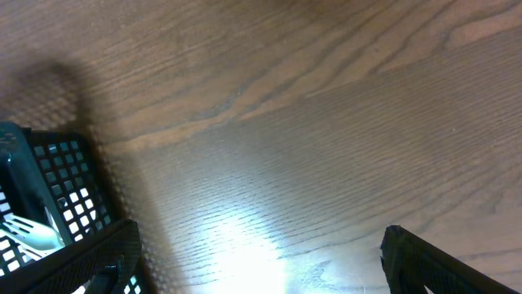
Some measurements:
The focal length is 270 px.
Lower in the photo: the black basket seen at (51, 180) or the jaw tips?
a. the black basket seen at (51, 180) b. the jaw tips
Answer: b.
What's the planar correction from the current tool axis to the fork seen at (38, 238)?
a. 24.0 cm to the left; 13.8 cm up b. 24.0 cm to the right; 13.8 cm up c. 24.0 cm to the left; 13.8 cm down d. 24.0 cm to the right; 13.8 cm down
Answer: c.
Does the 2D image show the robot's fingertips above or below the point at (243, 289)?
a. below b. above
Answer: b.
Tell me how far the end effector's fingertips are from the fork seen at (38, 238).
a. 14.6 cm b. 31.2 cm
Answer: b.
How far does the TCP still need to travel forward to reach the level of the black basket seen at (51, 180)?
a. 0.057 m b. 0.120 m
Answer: b.
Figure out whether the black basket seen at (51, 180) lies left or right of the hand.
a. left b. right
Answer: a.
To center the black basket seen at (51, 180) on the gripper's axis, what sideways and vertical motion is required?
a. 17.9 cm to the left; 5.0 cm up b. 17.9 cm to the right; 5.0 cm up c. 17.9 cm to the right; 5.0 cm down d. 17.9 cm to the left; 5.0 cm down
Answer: d.
